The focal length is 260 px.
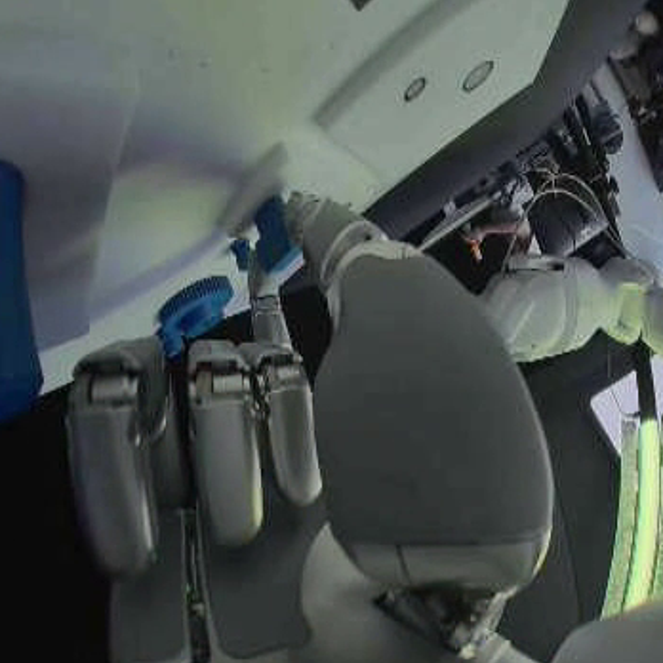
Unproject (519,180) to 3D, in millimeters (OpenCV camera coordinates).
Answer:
(913, -573, 966)

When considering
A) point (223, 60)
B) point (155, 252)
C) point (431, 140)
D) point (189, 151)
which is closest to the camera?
point (223, 60)

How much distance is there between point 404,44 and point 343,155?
0.06m

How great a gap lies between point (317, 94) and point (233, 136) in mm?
34

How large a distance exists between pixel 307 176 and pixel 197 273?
9.0 centimetres

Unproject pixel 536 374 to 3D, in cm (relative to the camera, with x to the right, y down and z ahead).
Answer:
(225.3, 40.5, 231.2)

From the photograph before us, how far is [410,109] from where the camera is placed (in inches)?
4.39

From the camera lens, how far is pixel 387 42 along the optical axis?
0.07 m

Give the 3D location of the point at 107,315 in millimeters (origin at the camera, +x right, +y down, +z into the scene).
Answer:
(-133, -6, 119)

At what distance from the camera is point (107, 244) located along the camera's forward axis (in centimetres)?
7.6

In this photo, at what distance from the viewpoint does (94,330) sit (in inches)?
4.75

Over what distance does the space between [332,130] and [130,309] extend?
146 mm

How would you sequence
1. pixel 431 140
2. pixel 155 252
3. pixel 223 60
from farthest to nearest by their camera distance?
1. pixel 431 140
2. pixel 155 252
3. pixel 223 60

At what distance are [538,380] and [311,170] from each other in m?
3.13

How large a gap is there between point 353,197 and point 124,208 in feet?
0.54

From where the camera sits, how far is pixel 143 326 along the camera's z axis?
16.9 centimetres

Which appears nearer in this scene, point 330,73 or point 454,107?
point 330,73

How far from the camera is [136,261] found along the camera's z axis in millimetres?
100

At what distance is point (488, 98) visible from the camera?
14.1 centimetres

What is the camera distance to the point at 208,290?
0.17m

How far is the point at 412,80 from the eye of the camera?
9.0 cm

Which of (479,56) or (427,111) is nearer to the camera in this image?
(479,56)
